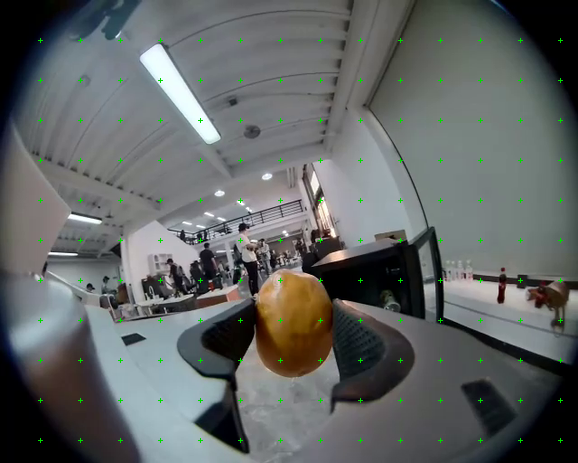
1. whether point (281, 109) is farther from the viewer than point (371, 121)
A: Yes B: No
A
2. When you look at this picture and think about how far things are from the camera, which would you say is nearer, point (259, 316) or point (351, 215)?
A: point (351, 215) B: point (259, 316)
B
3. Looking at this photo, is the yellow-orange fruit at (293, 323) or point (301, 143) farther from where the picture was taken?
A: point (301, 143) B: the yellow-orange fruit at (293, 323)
A
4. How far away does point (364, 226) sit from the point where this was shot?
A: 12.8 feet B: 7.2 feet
B
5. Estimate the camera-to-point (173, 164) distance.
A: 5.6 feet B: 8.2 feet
A
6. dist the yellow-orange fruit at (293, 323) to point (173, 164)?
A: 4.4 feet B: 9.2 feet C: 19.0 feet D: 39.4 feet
B
